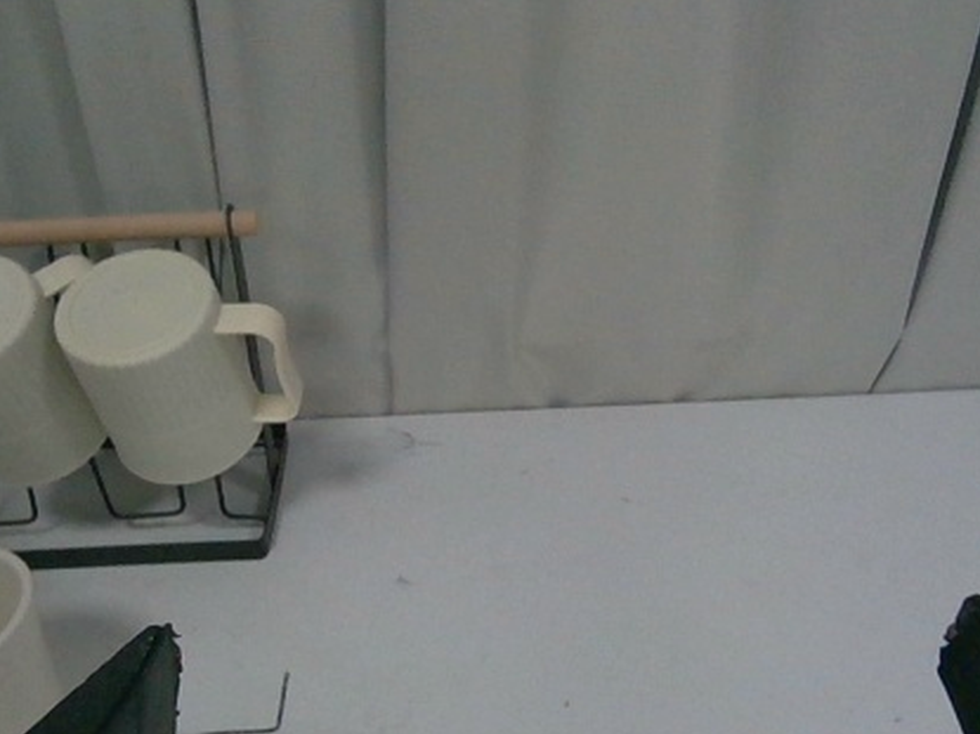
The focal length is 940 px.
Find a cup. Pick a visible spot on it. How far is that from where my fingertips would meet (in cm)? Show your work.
Where the fingertips would meet: pixel (521, 630), depth ≈ 10.0 cm
Cup: pixel (154, 348), depth ≈ 42.5 cm
Forward = object depth - fingertip depth = 42.5 - 10.0 = 32.5 cm
Right of the fingertips ≈ -14.1 cm
Down from the fingertips ≈ -5.5 cm
Straight-line distance = √(forward² + right² + down²) = √(32.5² + (-14.1)² + (-5.5)²) = 35.9 cm
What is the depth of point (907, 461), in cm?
59.4
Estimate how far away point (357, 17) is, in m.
0.491
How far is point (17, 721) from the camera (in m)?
0.367
